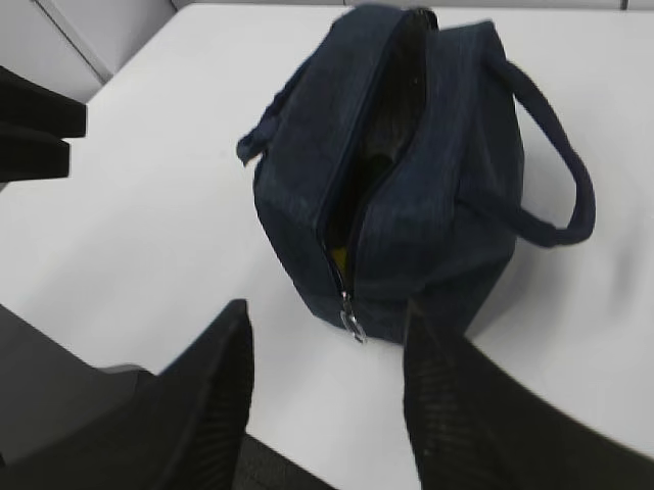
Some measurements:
the spot at (626, 418) depth from viewpoint (mm) ... 330
nearest pick (the lemon near (337, 258), the spot at (511, 445)) ... spot at (511, 445)
the bag near (429, 184) vs the spot at (187, 50) nearer ... bag near (429, 184)
the spot at (634, 406) camera depth (mm) ... 332
